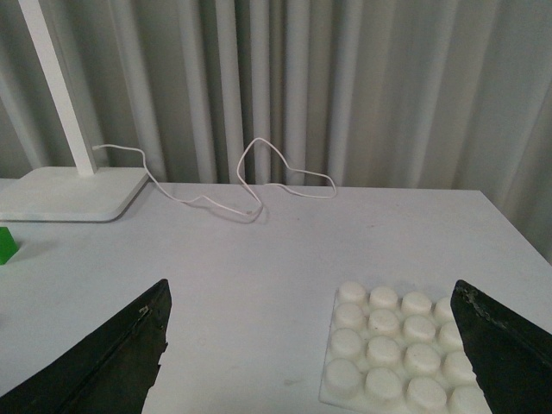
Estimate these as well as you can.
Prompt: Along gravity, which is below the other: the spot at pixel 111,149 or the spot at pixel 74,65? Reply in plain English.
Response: Of the spot at pixel 111,149 and the spot at pixel 74,65, the spot at pixel 111,149 is lower.

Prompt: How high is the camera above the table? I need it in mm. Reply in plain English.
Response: The lens's height over the table is 275 millimetres.

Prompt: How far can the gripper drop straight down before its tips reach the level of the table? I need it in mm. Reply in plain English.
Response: To bring its tips level with the table, the hand must descend 203 millimetres.

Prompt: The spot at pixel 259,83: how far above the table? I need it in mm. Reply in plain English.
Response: Measured up from the table, the spot at pixel 259,83 is at 163 millimetres.

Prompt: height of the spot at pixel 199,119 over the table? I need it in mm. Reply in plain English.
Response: The spot at pixel 199,119 is 100 millimetres above the table.

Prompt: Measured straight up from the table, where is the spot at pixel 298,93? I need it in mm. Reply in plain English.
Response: The spot at pixel 298,93 is 148 millimetres above the table.

